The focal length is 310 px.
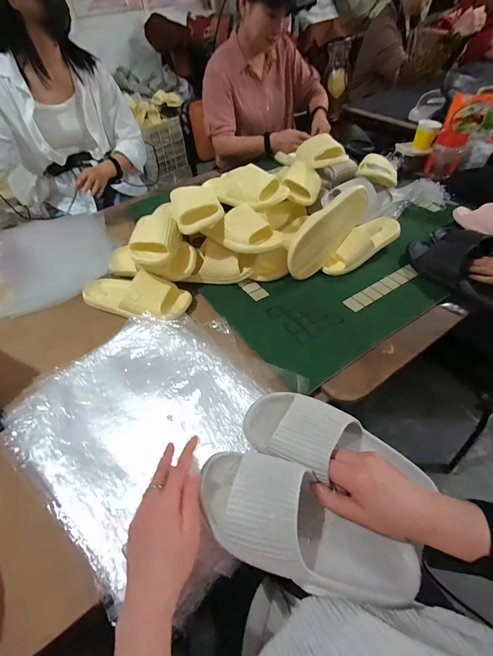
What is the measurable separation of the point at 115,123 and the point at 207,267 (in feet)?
3.03

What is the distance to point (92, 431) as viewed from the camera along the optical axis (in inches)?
19.73

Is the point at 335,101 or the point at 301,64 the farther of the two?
the point at 335,101

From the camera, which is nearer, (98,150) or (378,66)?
(98,150)

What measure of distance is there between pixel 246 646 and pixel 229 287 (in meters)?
0.63

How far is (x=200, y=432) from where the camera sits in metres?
0.49

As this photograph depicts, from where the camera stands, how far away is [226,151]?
1.34 meters

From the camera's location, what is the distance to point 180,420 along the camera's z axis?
507 mm

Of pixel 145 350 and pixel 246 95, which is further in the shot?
pixel 246 95

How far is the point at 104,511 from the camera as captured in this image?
422 millimetres

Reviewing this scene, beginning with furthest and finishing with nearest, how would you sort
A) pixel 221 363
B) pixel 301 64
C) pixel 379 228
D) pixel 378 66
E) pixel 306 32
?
pixel 306 32 → pixel 378 66 → pixel 301 64 → pixel 379 228 → pixel 221 363

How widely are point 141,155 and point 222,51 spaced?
1.720ft

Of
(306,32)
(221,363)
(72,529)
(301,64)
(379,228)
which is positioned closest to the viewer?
(72,529)

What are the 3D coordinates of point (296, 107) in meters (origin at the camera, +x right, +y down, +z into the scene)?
(0.234, -1.036, 1.441)

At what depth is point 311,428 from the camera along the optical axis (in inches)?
15.63

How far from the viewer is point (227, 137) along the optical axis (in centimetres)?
130.1

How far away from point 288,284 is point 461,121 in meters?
0.91

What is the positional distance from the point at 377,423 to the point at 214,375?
3.096 ft

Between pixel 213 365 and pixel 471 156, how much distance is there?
1226 mm

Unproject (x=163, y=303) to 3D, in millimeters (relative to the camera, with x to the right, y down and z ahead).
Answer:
(-184, -54, 683)

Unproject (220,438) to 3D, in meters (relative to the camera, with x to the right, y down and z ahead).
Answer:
(-0.040, 0.173, 0.483)

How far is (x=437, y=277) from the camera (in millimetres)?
729

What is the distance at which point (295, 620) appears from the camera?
1.236 feet
